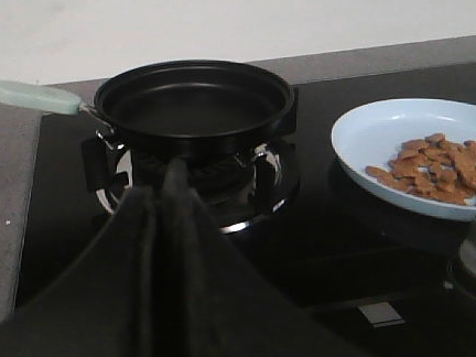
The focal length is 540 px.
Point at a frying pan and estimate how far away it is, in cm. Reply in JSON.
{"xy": [193, 110], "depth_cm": 49.3}
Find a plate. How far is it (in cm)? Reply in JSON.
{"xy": [369, 132], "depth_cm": 53.1}
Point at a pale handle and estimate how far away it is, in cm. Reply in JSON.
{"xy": [14, 94], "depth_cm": 38.8}
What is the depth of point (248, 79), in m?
0.506
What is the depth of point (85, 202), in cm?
47.4
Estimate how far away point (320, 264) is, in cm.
38.4
